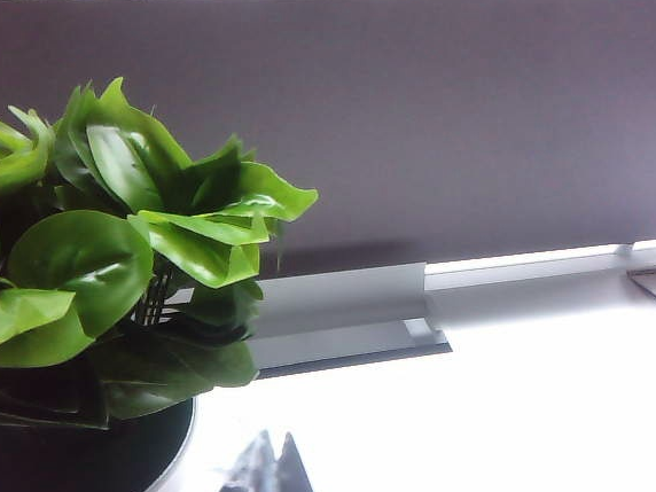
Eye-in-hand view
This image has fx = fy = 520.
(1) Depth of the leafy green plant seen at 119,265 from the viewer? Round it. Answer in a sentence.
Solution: The z-distance from the camera to the leafy green plant seen at 119,265 is 20 cm.
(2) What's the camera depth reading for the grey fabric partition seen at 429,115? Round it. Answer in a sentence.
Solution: The depth at the grey fabric partition seen at 429,115 is 56 cm.
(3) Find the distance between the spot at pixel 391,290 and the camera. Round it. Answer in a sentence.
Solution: The spot at pixel 391,290 appears at a camera distance of 62 cm.
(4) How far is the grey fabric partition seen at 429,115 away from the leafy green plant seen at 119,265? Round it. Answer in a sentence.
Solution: The distance from the grey fabric partition seen at 429,115 to the leafy green plant seen at 119,265 is 43 cm.
